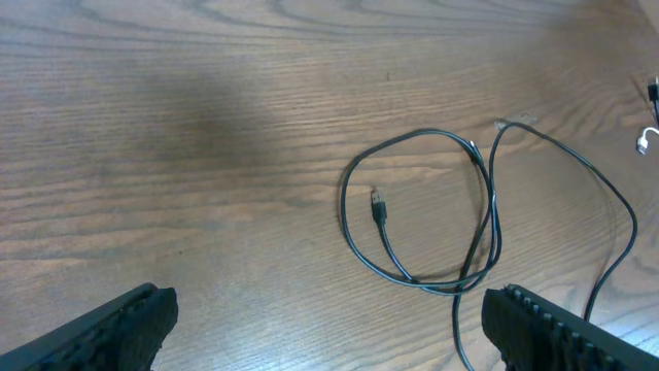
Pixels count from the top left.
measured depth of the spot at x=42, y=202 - 264 millimetres
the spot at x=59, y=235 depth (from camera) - 260 millimetres
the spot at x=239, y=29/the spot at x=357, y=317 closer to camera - the spot at x=357, y=317
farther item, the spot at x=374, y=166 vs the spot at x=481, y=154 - the spot at x=481, y=154
